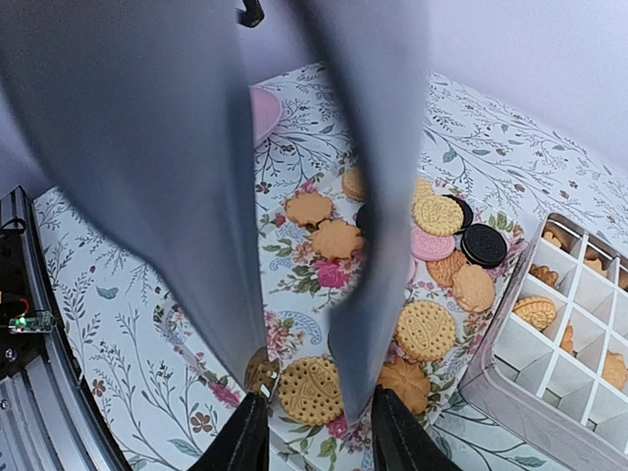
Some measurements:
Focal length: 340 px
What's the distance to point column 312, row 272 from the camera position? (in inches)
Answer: 10.9 in
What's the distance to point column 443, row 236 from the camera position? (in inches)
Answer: 11.2 in
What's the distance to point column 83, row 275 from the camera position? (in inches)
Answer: 10.8 in
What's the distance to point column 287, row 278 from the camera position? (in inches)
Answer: 10.8 in
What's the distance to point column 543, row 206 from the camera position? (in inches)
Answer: 13.2 in
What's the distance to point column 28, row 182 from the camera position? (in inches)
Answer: 15.3 in
